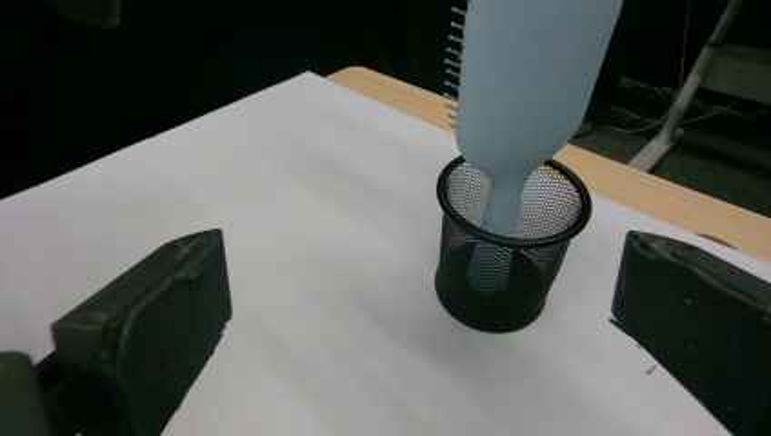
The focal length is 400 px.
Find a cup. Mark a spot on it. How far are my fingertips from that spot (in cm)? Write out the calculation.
Where the fingertips would meet: at (415, 240), depth ≈ 11.2 cm
Cup: at (497, 271), depth ≈ 23.3 cm
Forward = object depth - fingertip depth = 23.3 - 11.2 = 12.1 cm
Right of the fingertips ≈ 5.8 cm
Down from the fingertips ≈ 2.5 cm
Distance = √(forward² + right² + down²) = √(12.1² + 5.8² + 2.5²) = 13.6 cm
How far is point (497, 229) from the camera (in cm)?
25.2
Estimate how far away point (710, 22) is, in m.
1.435
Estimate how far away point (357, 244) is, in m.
0.344
